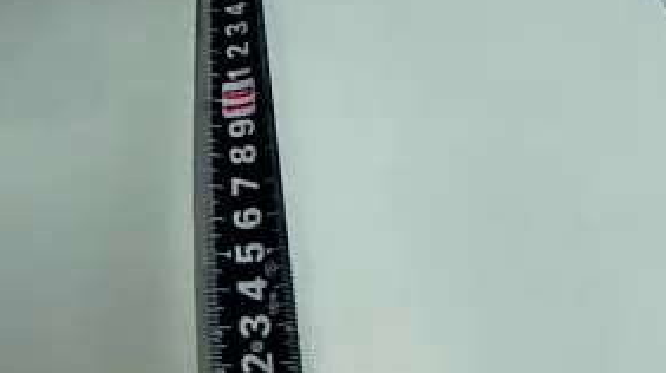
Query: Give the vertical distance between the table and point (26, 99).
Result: About 0 millimetres
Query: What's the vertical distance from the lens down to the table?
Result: About 145 millimetres
